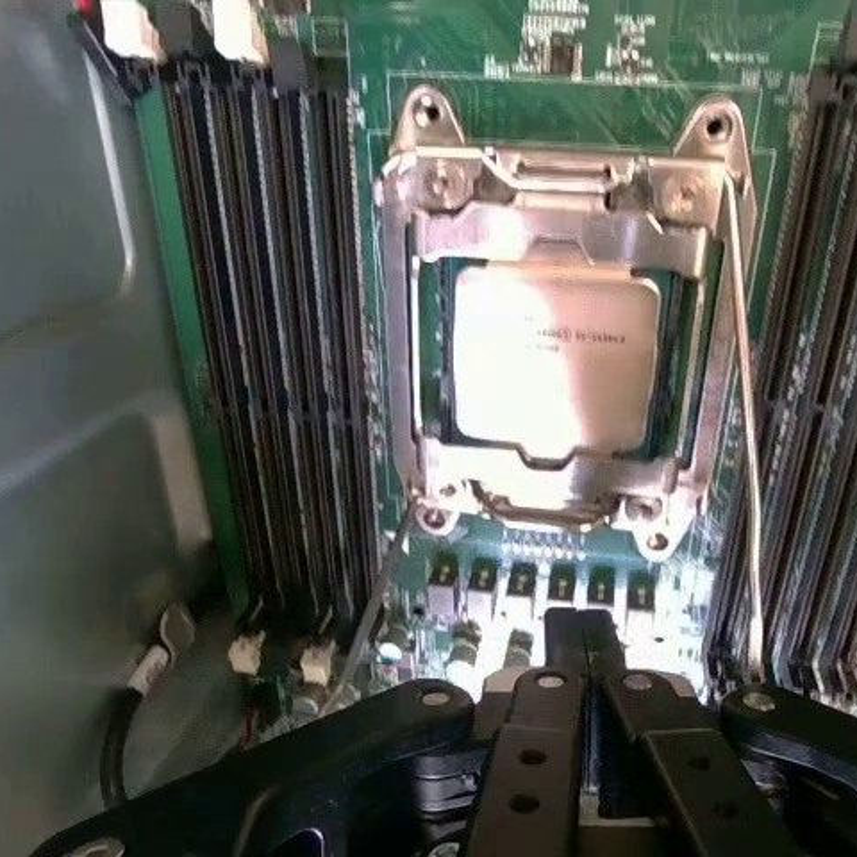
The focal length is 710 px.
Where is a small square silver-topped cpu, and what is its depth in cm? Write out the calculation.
Location: (554, 343)
Endpoints: (453, 356), (655, 367)
Span in pixels = √((655 − 453)² + (367 − 356)²) = 202 px
True span ≈ 4.3 cm
Depth = focal length × true span ÷ span in pixels = 710 × 4.3 ÷ 202 = 15.1 cm
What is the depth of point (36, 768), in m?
0.15
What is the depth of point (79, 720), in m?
0.16
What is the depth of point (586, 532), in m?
0.18
